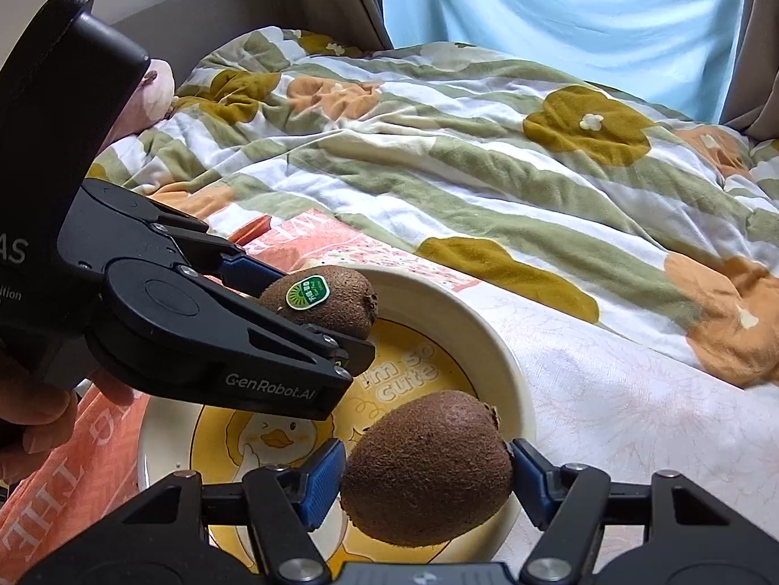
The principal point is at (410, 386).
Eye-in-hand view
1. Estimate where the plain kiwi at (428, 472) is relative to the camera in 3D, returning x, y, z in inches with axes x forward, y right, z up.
(4.5, 0.1, -1.4)
